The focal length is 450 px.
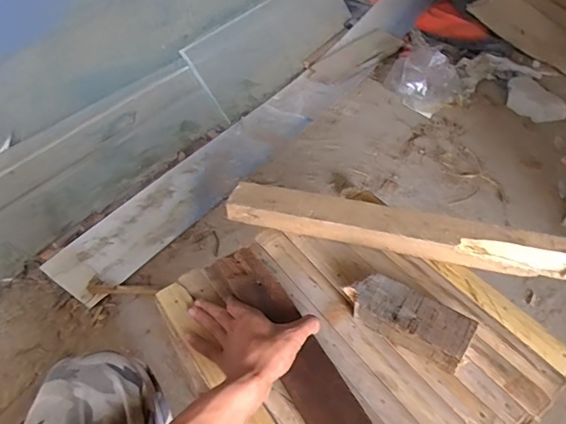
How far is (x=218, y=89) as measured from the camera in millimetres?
1692

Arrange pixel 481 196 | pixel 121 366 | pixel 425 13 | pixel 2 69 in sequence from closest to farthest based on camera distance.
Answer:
1. pixel 121 366
2. pixel 2 69
3. pixel 481 196
4. pixel 425 13

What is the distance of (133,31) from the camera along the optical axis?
4.522 feet

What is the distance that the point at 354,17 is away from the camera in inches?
86.08

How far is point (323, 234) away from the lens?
0.659m

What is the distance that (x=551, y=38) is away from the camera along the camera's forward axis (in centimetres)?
195.6

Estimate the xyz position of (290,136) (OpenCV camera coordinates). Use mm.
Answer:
(24, -255, 1518)

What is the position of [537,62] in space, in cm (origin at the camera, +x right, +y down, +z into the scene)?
(104.8, -61.7, 185.6)

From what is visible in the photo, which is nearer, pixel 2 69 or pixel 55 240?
pixel 2 69

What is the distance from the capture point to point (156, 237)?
1207 mm

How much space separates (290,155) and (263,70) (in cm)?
55.2

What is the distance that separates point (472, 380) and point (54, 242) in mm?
1055

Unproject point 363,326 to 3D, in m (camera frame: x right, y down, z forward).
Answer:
(0.101, 0.144, 0.564)

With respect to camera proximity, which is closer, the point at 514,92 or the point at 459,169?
the point at 459,169

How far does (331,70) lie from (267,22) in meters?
0.318

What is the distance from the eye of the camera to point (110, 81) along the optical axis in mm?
1311

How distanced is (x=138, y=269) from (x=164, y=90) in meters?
0.619

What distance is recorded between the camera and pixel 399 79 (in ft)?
5.592

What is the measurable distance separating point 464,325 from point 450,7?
2.038 metres

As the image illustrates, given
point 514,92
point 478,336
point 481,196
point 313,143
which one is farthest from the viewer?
point 514,92

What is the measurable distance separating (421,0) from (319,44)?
628 mm

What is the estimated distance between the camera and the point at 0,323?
100.4 cm

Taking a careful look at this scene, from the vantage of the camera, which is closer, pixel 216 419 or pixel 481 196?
pixel 216 419
